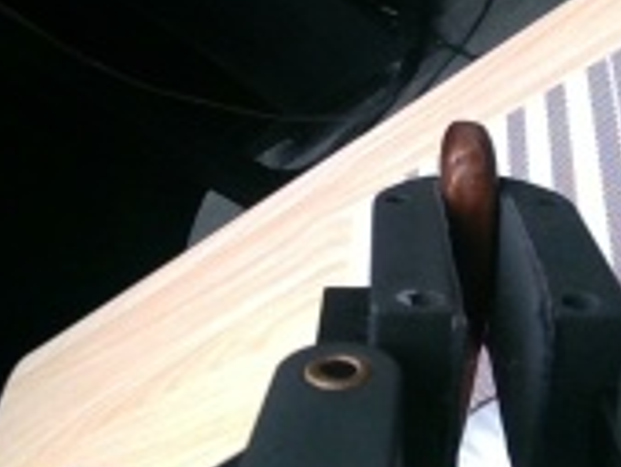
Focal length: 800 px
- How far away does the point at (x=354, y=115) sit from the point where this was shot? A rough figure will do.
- Close to 1.7 meters.
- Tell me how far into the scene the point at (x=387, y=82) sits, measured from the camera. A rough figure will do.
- Close to 1.7 meters.
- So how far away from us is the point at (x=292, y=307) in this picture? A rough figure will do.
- It's roughly 0.4 meters from the lens.
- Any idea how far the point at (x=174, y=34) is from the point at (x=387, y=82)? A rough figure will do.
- Approximately 0.5 meters.
